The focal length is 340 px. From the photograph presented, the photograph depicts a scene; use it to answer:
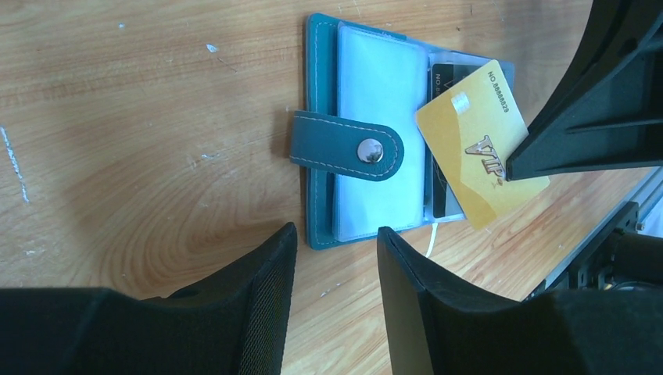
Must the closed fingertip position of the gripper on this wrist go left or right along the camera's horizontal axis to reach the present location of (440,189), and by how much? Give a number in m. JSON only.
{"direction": "right", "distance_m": 0.060}

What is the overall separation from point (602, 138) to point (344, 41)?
0.505ft

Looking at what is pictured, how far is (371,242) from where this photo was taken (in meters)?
0.184

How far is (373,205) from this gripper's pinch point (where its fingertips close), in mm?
28

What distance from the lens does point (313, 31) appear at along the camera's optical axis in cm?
14.1

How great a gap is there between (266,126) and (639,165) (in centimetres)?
19.7

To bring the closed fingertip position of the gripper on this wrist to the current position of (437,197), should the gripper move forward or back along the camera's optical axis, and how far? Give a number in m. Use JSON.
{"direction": "forward", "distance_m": 0.044}

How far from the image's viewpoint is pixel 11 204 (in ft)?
0.321

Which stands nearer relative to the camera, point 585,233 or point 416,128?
point 416,128

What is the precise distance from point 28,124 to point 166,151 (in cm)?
3.7

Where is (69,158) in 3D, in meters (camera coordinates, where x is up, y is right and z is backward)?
(0.010, -0.084, -0.104)

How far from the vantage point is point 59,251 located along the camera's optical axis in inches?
4.15

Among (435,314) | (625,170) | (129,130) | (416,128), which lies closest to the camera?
(435,314)

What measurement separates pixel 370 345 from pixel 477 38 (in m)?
0.202

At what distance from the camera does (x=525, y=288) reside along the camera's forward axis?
29.9 centimetres

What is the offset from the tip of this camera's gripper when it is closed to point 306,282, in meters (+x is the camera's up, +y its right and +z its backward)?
(-0.025, -0.014, -0.012)

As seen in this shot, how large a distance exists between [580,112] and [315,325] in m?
0.180

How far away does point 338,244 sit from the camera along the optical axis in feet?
0.535

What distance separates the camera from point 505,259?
0.891 ft

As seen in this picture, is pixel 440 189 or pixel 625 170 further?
pixel 625 170

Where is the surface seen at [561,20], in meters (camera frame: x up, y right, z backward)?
(0.144, 0.190, -0.282)

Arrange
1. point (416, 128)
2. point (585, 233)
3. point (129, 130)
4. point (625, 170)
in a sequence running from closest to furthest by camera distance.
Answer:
point (129, 130) → point (416, 128) → point (585, 233) → point (625, 170)

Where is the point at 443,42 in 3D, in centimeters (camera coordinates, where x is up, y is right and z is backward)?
(8.8, 6.3, -19.8)

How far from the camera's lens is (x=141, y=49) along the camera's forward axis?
11.2cm

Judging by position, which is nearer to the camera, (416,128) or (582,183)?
(416,128)

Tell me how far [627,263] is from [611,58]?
1.022 ft

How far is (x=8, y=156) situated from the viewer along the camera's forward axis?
0.316 feet
